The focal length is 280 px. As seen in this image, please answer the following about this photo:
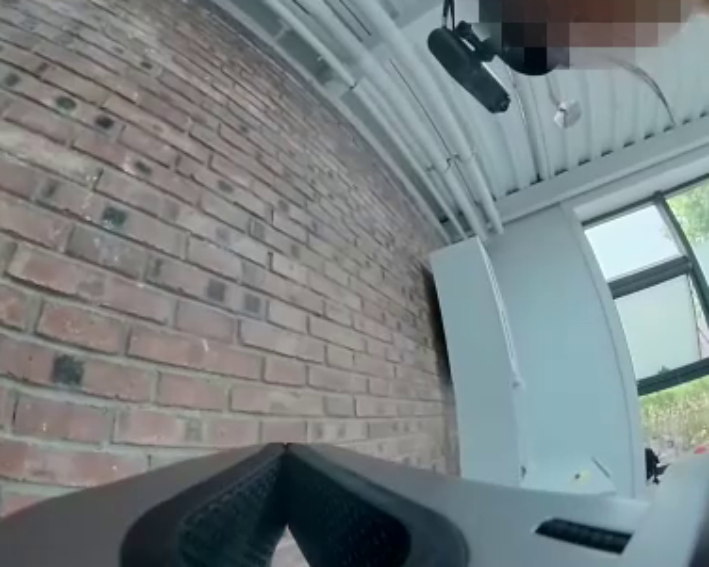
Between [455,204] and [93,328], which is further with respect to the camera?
[455,204]

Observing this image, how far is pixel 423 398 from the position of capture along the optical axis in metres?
1.075

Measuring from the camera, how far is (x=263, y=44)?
97.5cm

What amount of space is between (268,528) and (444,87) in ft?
7.143

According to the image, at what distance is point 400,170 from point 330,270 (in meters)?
1.344

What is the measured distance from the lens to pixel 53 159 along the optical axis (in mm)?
258

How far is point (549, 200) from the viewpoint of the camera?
2.430m

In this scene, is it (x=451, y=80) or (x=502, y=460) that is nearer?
(x=502, y=460)

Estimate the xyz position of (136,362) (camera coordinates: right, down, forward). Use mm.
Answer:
(-288, 105, 301)

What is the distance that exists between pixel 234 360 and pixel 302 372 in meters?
0.170

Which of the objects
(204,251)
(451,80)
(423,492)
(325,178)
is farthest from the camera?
(451,80)

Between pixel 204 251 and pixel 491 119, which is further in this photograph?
pixel 491 119

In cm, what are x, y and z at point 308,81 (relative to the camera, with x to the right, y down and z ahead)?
(-18.1, -96.3, 119.9)

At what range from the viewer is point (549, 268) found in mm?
2320

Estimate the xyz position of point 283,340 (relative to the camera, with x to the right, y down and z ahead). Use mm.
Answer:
(-141, 115, 553)

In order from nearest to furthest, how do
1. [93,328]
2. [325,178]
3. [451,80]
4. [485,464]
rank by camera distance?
[93,328] < [325,178] < [485,464] < [451,80]

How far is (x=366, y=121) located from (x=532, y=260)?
1879 mm

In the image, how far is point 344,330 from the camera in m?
0.748

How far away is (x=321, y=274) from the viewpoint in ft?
2.429

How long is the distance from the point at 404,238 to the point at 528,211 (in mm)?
1797

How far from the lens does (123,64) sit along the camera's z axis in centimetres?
39.5

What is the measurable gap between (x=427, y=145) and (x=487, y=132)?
797mm

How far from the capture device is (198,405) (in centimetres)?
35.7
